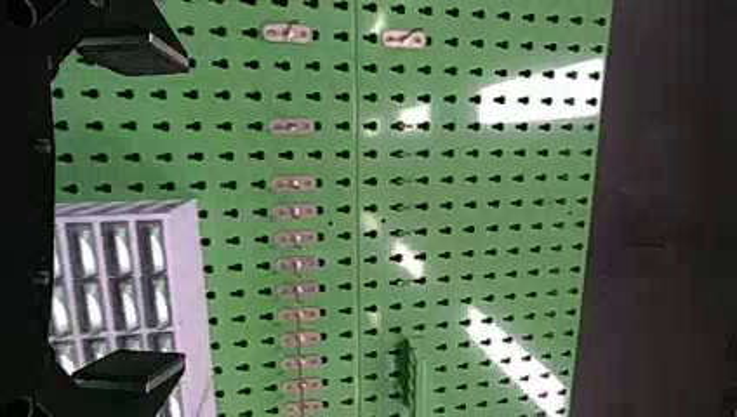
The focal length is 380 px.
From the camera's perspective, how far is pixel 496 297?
30.57 inches

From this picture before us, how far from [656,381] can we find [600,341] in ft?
0.774

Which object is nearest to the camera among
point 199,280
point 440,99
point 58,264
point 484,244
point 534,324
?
point 58,264

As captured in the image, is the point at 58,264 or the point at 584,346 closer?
the point at 58,264

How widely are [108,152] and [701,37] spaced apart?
119.6cm

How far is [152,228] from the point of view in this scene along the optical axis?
0.489 meters

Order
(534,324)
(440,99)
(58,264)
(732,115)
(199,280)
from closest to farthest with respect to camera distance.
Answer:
(58,264) < (199,280) < (440,99) < (534,324) < (732,115)

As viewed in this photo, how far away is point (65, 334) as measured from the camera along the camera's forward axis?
496 millimetres

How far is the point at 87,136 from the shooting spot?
1.941ft

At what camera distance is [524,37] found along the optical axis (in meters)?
0.689

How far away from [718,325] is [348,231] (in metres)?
1.043

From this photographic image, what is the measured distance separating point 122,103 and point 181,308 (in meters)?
0.339

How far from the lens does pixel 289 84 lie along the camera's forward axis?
63.2 cm

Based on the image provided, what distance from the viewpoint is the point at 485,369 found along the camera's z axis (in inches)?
31.62

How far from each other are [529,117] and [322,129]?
39.7 cm

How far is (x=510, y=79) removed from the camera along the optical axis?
69.9 centimetres

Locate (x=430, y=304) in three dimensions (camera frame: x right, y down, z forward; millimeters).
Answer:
(127, 188, 753)

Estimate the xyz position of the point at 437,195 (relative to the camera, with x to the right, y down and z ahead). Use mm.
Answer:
(133, -30, 714)

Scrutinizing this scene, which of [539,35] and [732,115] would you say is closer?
[539,35]

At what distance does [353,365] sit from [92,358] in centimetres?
43.5

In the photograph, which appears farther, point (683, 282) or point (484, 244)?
point (683, 282)

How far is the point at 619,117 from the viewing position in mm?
818

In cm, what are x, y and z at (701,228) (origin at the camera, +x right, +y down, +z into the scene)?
(82.6, 4.2, 92.0)
